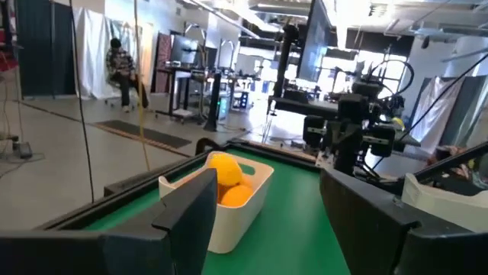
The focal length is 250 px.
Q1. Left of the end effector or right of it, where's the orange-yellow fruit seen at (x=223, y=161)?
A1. Left.

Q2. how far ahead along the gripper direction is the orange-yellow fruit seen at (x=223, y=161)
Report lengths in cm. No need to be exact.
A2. Approx. 30 centimetres.

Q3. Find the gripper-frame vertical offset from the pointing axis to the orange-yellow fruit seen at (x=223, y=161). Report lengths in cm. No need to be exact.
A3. 13 centimetres down.

